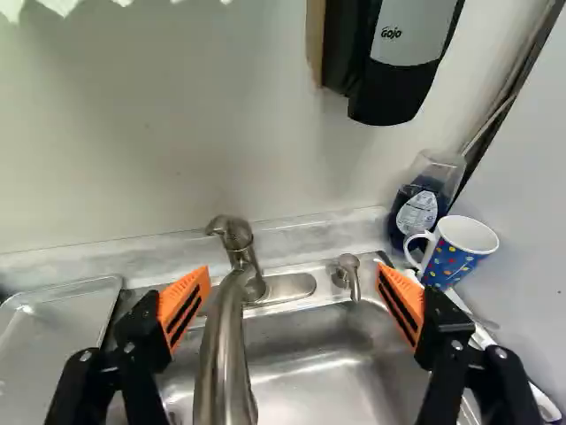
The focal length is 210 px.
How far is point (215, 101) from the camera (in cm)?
28.0
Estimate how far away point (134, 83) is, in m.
0.249
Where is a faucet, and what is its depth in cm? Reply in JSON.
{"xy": [225, 400], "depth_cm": 15.6}
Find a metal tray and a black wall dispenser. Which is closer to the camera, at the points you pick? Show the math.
Metal tray: pixel (54, 329), depth: about 35.8 cm
Black wall dispenser: pixel (386, 46), depth: about 19.5 cm
Compare the depths: 19.5 < 35.8
Answer: black wall dispenser
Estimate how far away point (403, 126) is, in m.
0.352
